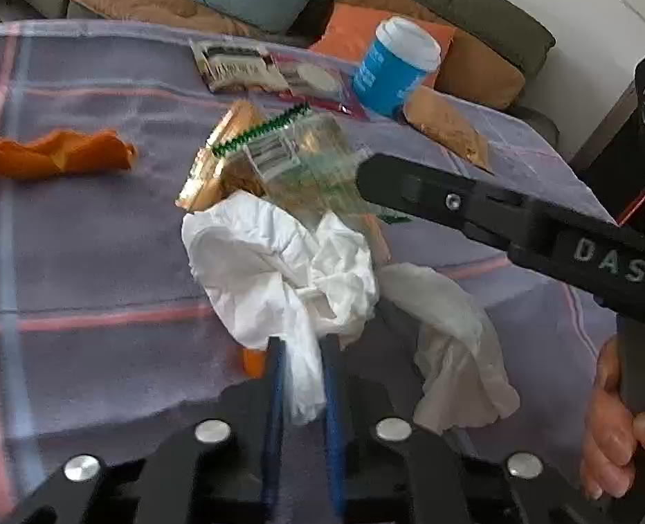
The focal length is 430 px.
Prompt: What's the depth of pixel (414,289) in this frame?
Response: 172 millimetres

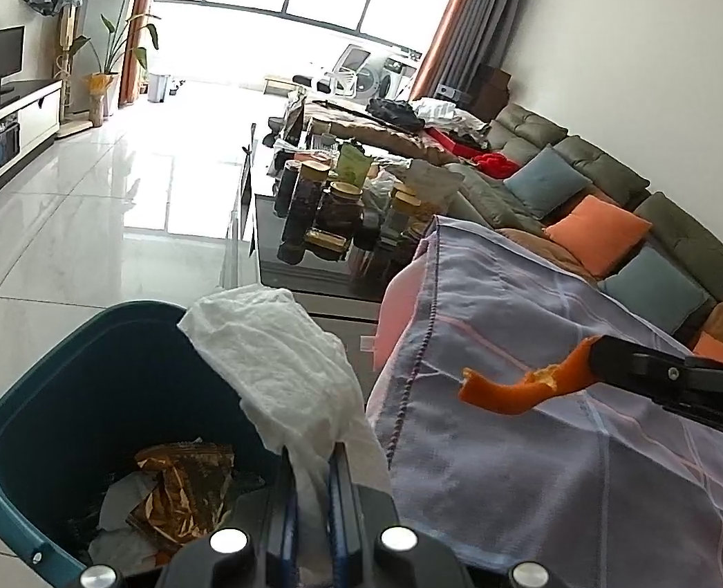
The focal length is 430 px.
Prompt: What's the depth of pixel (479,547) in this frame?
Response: 144 millimetres

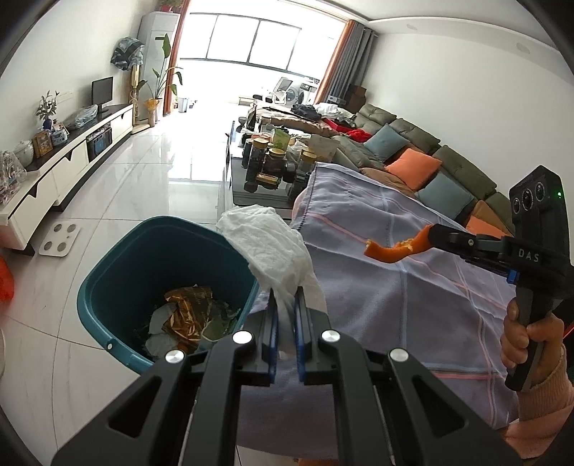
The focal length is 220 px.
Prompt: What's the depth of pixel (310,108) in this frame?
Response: 2520 millimetres

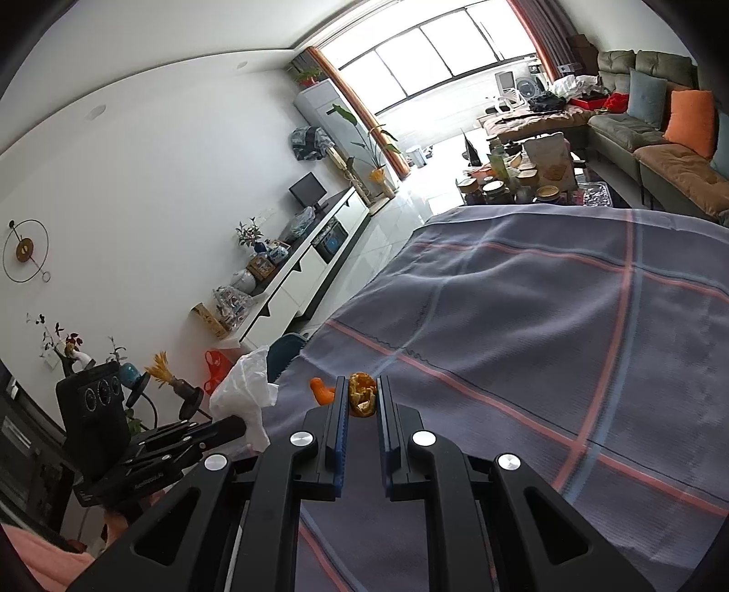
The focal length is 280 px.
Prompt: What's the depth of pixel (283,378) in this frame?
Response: 300 millimetres

